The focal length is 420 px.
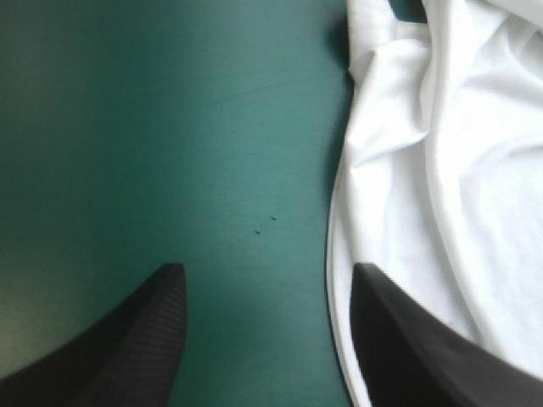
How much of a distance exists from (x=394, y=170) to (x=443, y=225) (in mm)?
48

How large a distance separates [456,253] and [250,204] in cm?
13.9

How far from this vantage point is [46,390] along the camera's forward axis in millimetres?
61

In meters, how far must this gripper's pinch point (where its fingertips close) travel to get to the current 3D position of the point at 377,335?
0.033

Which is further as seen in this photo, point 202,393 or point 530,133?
point 530,133

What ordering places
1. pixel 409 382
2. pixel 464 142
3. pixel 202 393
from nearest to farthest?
pixel 409 382, pixel 202 393, pixel 464 142

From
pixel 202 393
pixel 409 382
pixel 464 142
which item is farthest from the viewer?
pixel 464 142

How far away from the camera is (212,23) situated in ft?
0.966

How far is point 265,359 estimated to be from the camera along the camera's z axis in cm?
24.7

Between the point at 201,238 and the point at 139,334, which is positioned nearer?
the point at 139,334

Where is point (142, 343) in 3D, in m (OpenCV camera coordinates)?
(-0.025, 0.032, 0.082)

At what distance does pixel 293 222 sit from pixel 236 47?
12.8 centimetres

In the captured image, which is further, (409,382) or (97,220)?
(97,220)

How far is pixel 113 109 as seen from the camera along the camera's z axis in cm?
27.0

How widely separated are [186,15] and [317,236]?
0.176m

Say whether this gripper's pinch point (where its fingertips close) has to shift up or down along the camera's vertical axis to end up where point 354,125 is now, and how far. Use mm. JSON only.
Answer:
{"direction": "up", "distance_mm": 70}

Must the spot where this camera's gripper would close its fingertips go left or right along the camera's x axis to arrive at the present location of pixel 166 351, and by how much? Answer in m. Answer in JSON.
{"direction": "left", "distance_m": 0.025}

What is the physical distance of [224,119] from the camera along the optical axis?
27.9 cm

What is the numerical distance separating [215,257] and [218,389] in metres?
0.074

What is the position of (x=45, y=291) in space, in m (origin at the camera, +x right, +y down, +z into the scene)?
(-0.125, 0.061, 0.238)

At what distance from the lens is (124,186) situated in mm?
259

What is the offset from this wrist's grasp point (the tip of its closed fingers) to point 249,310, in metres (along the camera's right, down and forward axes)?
(-0.013, 0.045, 0.132)

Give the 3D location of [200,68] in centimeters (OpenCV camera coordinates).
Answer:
(-4.6, -7.8, 28.5)

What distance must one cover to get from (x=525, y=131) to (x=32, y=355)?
0.348 m

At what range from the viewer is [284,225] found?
26.8 centimetres

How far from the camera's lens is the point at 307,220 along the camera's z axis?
271 millimetres

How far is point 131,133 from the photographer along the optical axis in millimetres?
268
